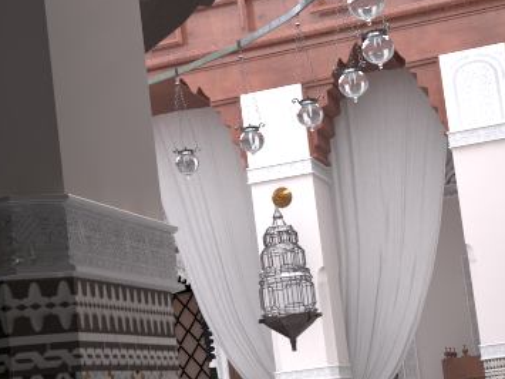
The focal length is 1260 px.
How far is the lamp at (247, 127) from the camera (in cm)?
392.8
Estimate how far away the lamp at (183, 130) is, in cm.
414.9
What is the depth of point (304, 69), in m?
3.63
